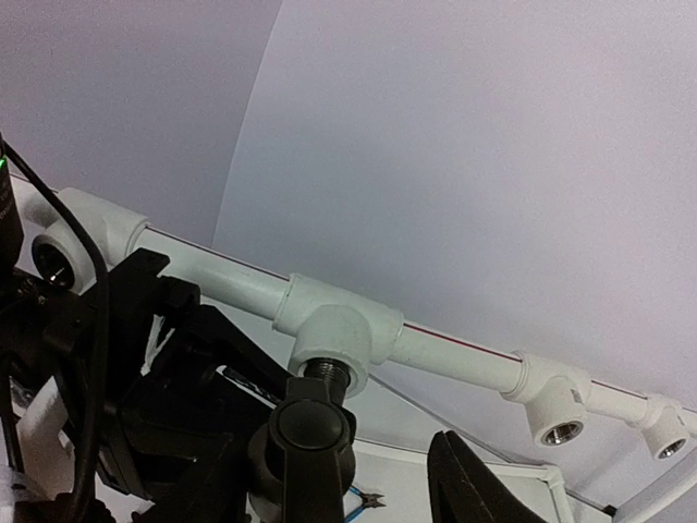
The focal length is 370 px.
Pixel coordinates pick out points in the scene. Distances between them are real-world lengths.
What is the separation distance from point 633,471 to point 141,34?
3.898 ft

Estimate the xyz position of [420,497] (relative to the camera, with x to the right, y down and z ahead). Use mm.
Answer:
(129, 379, 514)

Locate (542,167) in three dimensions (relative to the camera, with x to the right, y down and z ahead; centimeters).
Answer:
(30.4, -14.3, 49.6)

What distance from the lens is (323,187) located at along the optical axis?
0.67 meters

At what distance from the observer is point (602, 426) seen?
0.56 metres

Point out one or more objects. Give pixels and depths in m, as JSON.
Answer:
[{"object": "white tee", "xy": [340, 325], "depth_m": 0.178}, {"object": "black faucet", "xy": [314, 430], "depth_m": 0.083}]

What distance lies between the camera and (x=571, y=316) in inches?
21.17

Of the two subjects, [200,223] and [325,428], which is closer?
[325,428]

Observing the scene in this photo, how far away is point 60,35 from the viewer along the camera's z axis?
0.30 meters

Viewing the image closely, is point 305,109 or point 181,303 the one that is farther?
point 305,109

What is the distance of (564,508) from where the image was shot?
0.53 m

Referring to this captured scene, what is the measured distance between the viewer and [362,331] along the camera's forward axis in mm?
181

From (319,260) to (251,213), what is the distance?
0.597 ft

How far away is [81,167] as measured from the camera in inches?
17.11

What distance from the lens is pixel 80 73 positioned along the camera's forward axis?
35.7 cm

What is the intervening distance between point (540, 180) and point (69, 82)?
2.203ft

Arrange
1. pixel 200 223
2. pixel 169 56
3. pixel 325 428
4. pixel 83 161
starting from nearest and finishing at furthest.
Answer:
1. pixel 325 428
2. pixel 83 161
3. pixel 169 56
4. pixel 200 223

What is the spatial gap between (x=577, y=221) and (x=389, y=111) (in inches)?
13.69
